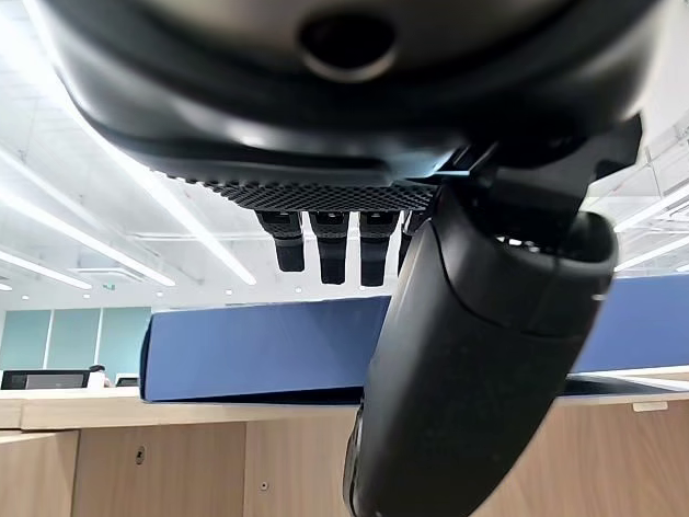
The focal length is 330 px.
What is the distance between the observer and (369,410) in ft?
0.28

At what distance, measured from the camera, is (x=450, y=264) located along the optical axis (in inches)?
2.46

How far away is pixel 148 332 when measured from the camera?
0.501 ft

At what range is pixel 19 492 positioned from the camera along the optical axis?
0.516ft

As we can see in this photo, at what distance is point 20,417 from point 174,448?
5.07 inches

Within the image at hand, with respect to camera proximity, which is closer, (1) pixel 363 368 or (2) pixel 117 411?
(1) pixel 363 368

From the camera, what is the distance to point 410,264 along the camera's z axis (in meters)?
0.07

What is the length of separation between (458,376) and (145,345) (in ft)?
0.47

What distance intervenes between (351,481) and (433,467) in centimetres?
2.7

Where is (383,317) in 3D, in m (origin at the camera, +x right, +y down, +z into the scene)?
(0.018, 0.027, 0.152)

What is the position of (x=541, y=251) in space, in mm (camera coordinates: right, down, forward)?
(34, -1, 56)

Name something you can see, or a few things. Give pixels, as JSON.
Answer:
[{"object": "folder", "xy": [259, 351]}]

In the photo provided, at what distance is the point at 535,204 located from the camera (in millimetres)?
57

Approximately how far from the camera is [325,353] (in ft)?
0.48

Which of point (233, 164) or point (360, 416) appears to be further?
point (360, 416)

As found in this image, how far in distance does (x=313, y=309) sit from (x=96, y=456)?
0.17 m

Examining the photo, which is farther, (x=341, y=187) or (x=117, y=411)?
(x=117, y=411)

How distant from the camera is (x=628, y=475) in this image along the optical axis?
348 millimetres
